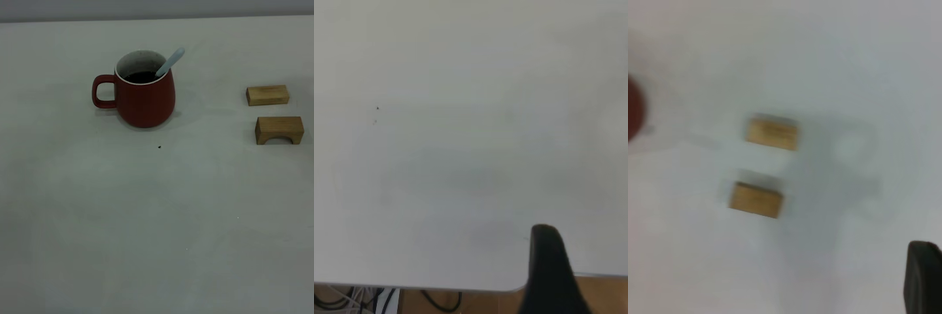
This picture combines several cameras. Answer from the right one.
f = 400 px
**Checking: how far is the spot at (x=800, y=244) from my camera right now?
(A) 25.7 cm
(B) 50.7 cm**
B

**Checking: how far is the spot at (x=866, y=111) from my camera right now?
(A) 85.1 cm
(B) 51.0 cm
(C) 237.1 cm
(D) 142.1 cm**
B

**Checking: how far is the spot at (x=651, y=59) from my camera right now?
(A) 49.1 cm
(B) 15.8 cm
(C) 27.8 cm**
A

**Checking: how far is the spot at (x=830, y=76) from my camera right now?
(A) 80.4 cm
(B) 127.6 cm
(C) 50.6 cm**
C

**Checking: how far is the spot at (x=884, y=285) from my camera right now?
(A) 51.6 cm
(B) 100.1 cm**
A

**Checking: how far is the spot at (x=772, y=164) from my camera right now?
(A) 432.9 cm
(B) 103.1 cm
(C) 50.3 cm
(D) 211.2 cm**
C

